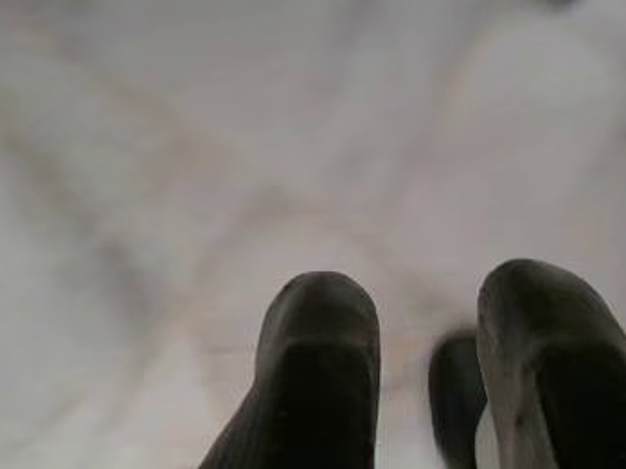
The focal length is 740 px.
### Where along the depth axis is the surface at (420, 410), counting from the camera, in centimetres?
60

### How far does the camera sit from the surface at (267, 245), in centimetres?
63

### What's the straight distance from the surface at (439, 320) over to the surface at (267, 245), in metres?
0.16

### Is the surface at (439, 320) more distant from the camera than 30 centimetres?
Yes.

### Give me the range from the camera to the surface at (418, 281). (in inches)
24

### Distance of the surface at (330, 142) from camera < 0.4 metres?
No.

